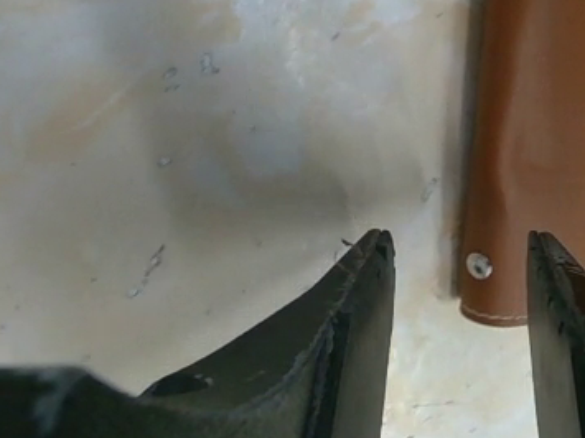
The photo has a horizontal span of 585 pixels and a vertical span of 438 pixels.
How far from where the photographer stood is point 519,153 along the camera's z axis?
15.0cm

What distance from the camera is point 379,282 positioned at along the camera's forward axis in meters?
0.121

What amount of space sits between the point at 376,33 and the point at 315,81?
0.052 feet

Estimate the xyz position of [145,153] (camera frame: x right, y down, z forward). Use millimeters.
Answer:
(-25, -12, 133)

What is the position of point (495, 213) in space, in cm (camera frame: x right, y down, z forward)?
(4.6, -0.1, 15.6)

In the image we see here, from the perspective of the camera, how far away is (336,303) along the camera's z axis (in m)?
0.104

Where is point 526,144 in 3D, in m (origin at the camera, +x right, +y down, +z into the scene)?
(0.051, -0.016, 0.149)

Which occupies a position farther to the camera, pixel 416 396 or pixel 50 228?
pixel 416 396

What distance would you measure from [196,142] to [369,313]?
0.159ft

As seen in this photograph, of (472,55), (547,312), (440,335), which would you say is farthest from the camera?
(440,335)

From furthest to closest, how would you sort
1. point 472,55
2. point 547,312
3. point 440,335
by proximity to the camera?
point 440,335
point 472,55
point 547,312

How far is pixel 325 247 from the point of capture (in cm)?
15.7

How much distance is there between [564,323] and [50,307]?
0.296 feet

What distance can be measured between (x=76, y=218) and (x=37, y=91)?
0.075 feet

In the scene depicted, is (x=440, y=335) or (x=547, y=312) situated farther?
(x=440, y=335)

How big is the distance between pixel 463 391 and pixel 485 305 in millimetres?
37

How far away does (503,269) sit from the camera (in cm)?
16.2

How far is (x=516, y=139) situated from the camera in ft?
0.486

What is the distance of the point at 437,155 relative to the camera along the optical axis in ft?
0.519

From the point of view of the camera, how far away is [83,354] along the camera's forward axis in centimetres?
14.4

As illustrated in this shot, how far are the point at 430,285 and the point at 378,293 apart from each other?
59 mm

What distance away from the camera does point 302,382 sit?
0.251 ft

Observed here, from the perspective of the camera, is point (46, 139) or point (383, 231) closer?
point (46, 139)
